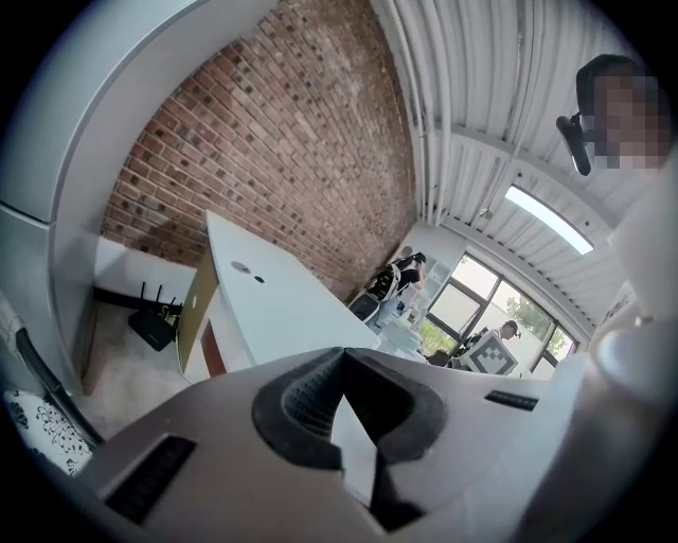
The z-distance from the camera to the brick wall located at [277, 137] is 2.4 feet.
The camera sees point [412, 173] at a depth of 6.4 feet.
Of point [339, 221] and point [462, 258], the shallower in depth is point [339, 221].
